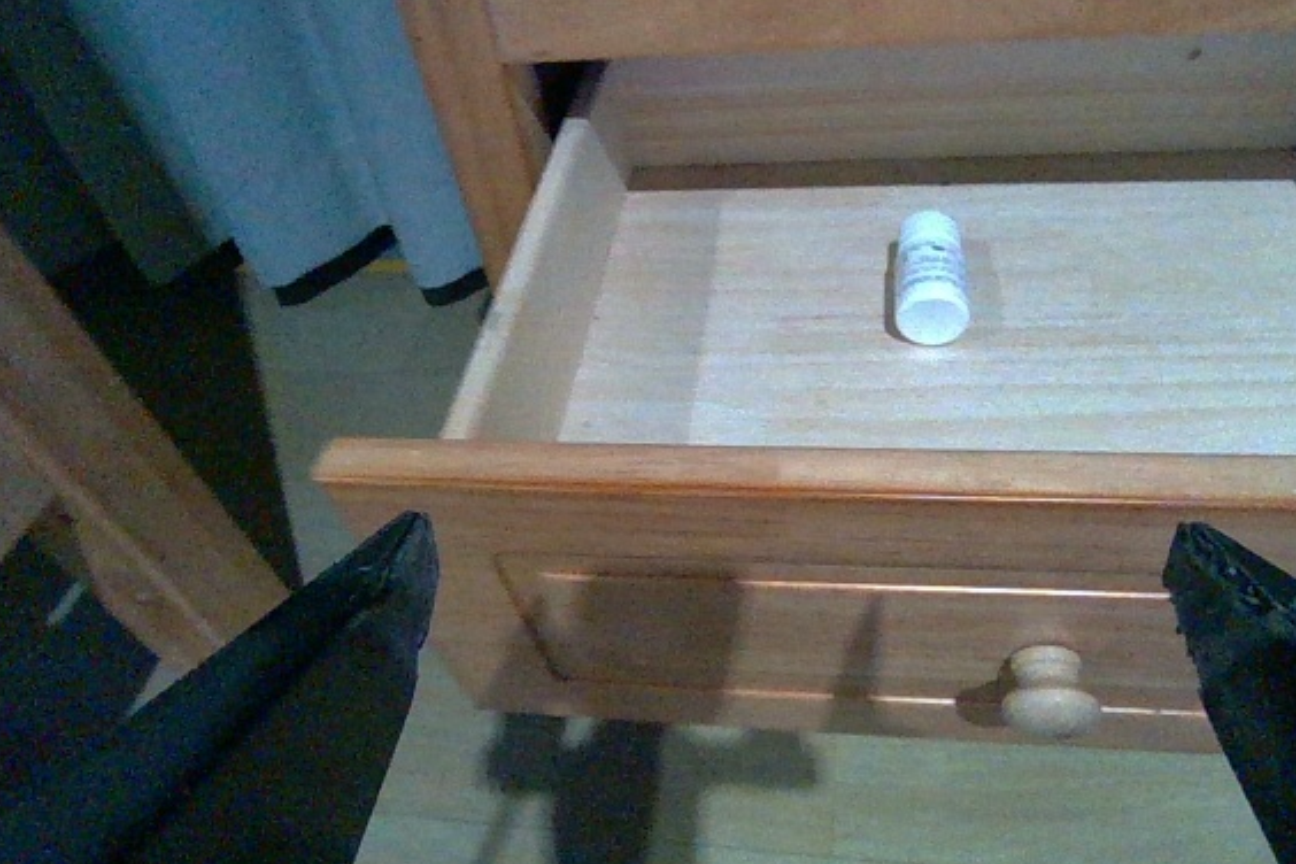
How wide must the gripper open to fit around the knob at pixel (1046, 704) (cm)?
~2 cm
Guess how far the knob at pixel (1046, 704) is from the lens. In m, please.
~0.24 m
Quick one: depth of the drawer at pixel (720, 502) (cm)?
~21 cm
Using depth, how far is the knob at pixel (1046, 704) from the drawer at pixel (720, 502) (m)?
~0.11 m
